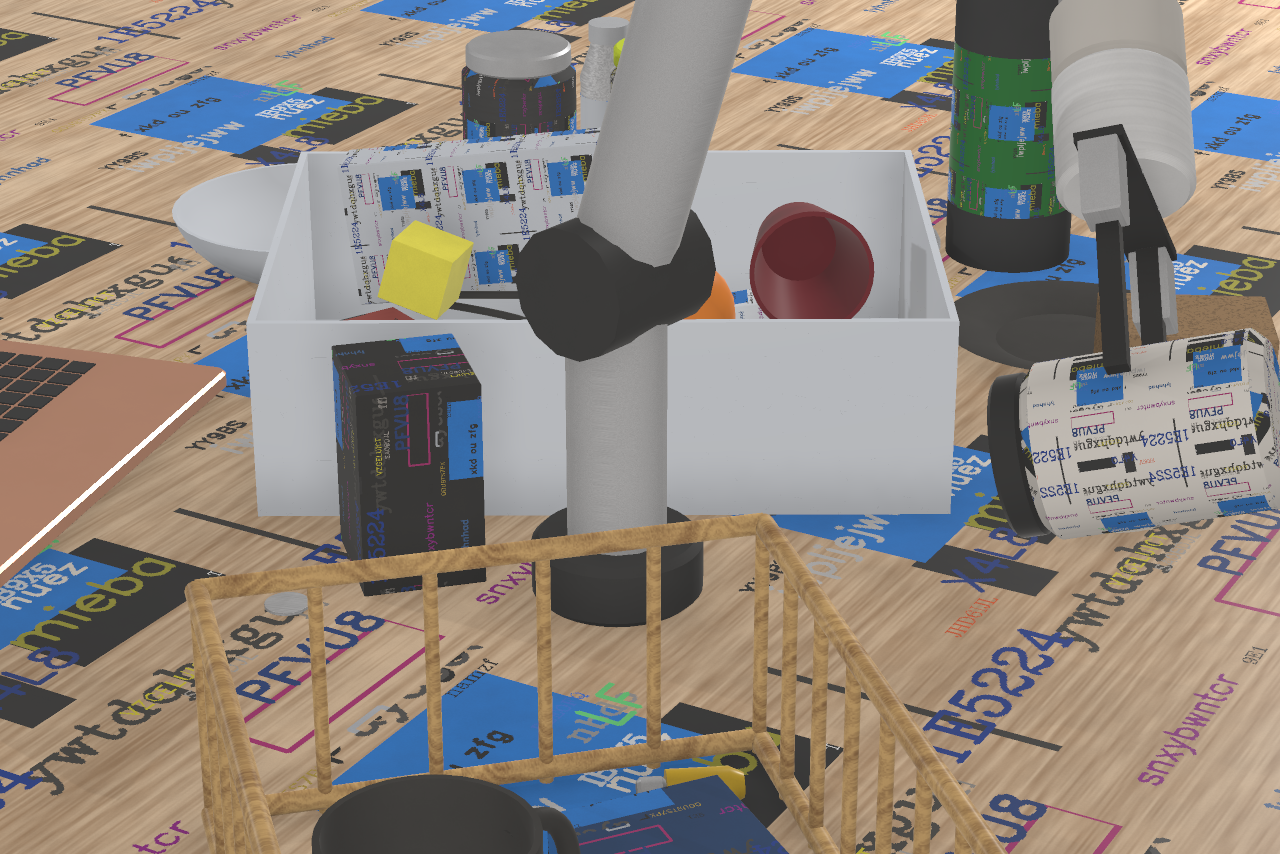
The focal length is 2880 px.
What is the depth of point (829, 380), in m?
1.63
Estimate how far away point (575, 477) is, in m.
1.53
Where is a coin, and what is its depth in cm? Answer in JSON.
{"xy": [286, 604], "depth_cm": 155.9}
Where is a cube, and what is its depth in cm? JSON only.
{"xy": [425, 269], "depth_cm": 176.7}
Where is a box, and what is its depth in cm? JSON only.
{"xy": [408, 453], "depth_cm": 154.3}
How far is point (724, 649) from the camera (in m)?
1.52
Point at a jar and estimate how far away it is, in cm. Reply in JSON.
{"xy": [1138, 437], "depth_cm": 126.6}
